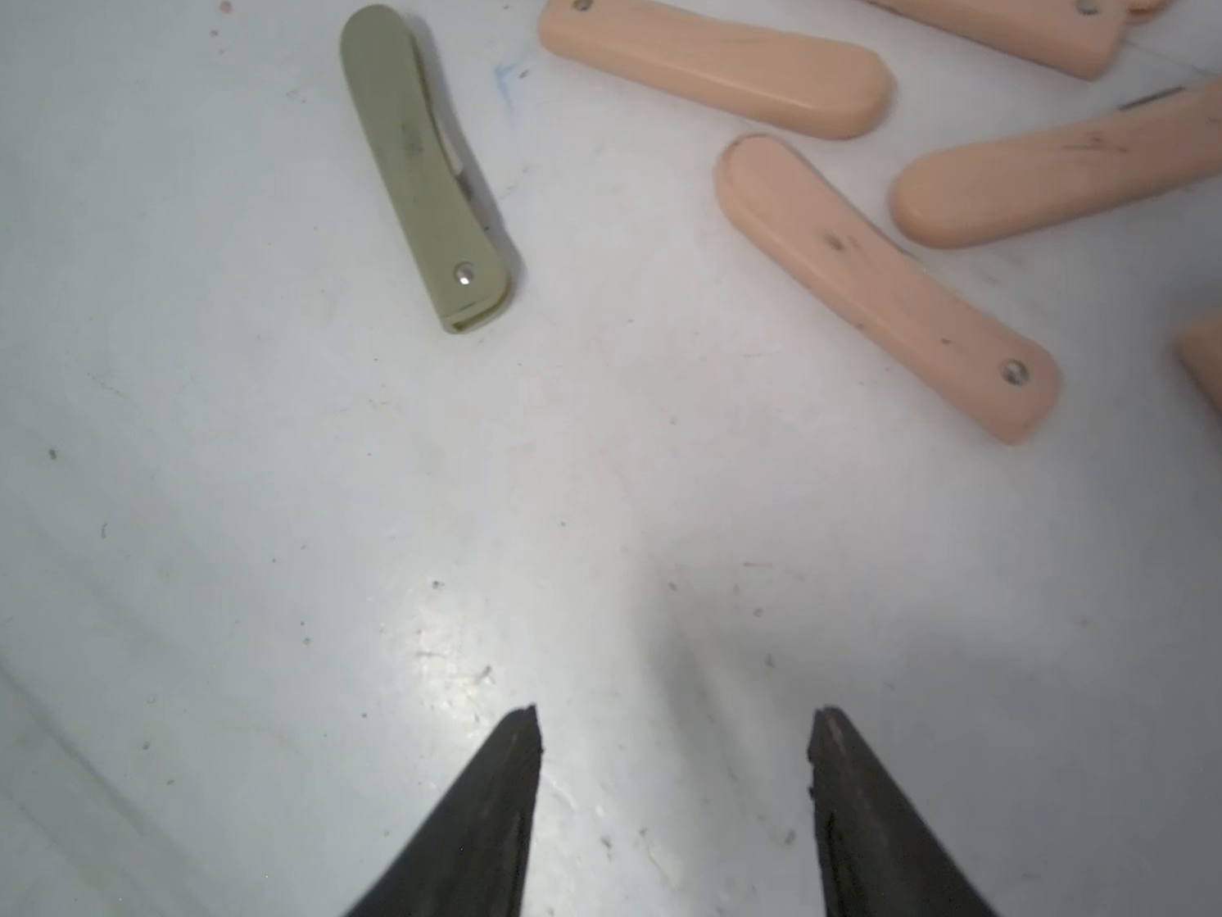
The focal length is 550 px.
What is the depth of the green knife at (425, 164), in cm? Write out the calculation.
Physical span ~ 2.1 cm
Edge pixels: (384, 181), (453, 153)
Apparent span = sqrt((453 - 384)**2 + (181 - 153)**2) = 74 px
Distance = focal length * physical span / apparent span = 550 * 2.1 / 74 = 15.6 cm
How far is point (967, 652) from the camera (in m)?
0.126
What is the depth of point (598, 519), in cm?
14.0
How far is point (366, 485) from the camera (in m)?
0.148
